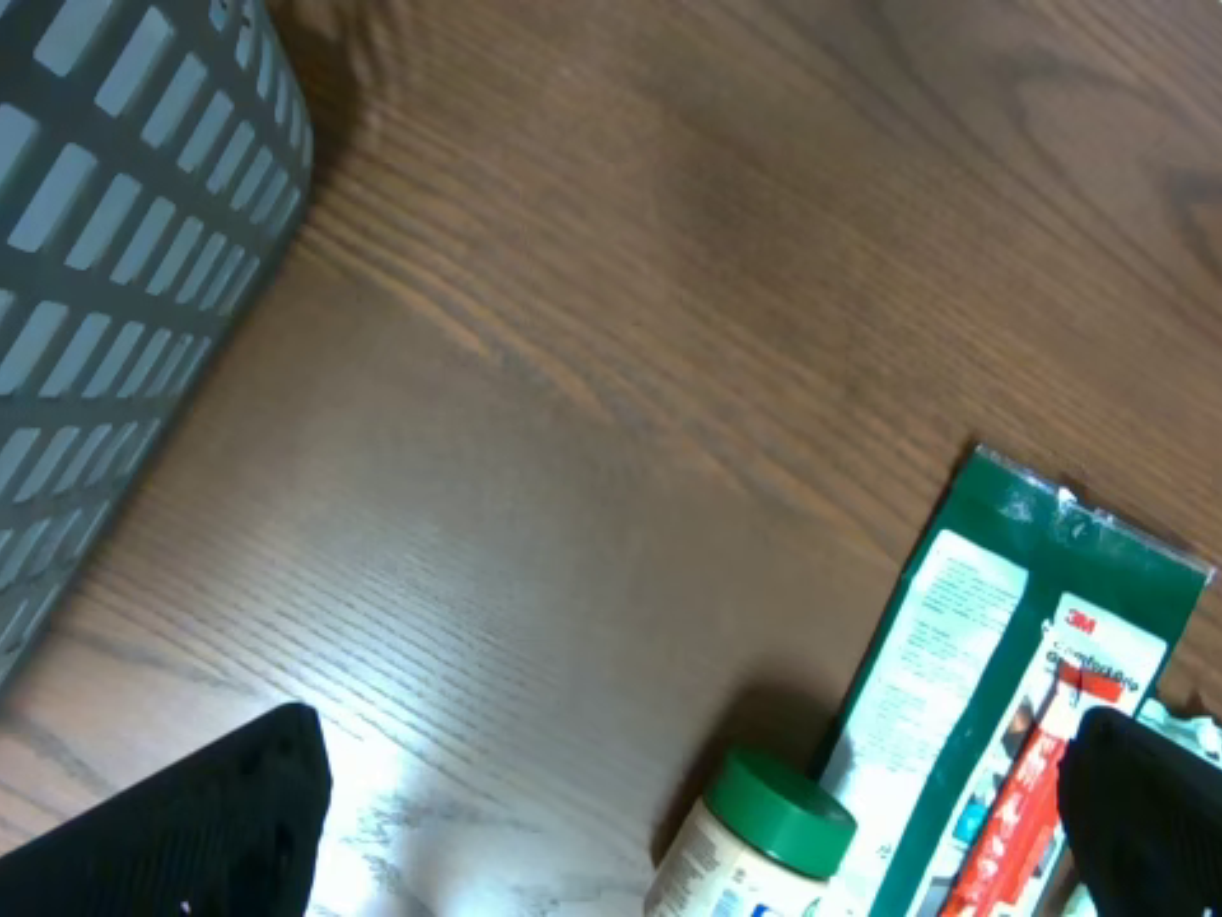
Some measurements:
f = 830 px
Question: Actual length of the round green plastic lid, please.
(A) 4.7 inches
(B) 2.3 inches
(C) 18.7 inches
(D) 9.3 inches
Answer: B

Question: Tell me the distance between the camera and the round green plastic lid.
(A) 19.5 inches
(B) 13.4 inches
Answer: B

